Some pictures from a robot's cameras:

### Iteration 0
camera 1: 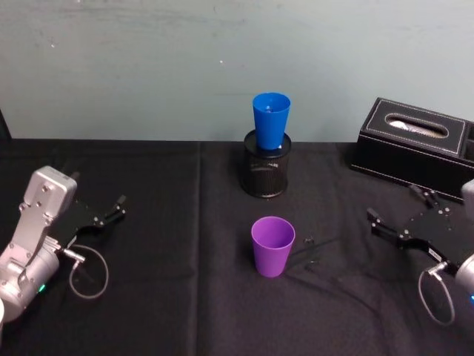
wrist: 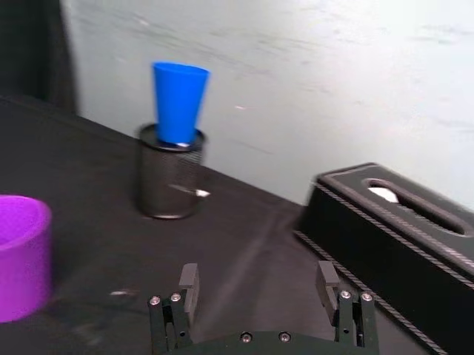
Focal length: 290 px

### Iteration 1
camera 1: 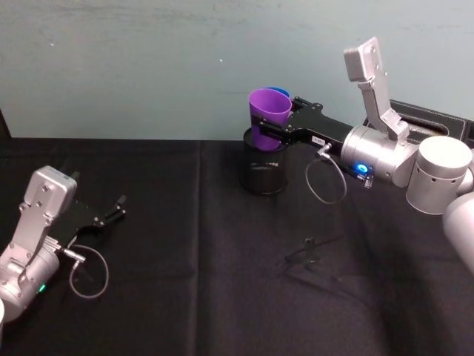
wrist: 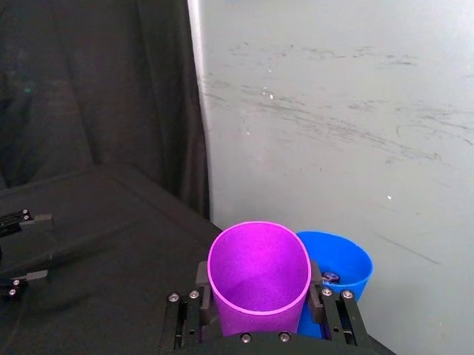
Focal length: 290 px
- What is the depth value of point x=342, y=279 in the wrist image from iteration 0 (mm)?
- approx. 331 millimeters
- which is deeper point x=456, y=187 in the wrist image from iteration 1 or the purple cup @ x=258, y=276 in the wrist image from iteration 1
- point x=456, y=187 in the wrist image from iteration 1
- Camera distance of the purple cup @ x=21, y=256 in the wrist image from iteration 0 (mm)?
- approx. 188 millimeters
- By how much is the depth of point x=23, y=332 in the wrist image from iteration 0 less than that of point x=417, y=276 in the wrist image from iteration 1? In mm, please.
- 327 millimeters
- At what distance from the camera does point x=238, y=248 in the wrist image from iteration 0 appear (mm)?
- approx. 344 millimeters
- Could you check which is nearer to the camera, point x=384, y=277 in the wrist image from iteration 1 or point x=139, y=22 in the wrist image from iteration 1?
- point x=384, y=277 in the wrist image from iteration 1
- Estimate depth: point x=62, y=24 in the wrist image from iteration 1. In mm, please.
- approx. 631 millimeters
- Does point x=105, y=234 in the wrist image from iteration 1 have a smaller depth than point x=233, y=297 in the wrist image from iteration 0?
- no
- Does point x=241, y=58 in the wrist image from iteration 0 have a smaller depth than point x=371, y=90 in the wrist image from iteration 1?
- no
